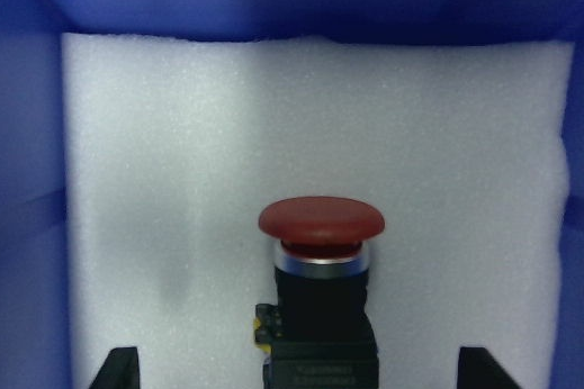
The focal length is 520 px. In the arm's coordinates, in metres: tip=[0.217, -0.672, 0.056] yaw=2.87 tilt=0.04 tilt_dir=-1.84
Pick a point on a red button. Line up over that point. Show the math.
Red button: pixel (319, 222)
Spot straight below the gripper: (303, 357)
Offset right in the image ~ 0.004 m
Offset up in the image ~ 0.044 m
Image right, in the arm's axes = (cos(yaw), sin(yaw)) = (cos(2.87), sin(2.87)) = (-0.963, 0.268)
Image up, in the arm's axes = (-sin(yaw), cos(yaw)) = (-0.268, -0.963)
Move = offset right * image right + offset up * image up = 0.004 * (-0.963, 0.268) + 0.044 * (-0.268, -0.963) = (-0.016, -0.041) m
New position = tip + move = (0.217, -0.672) + (-0.016, -0.041) = (0.201, -0.713) m
Length of the move = sqrt((-0.016)**2 + (-0.041)**2) = 0.044 m
Lined up before the move (within 0.02 m)? 0.044 >= 0.02, so no
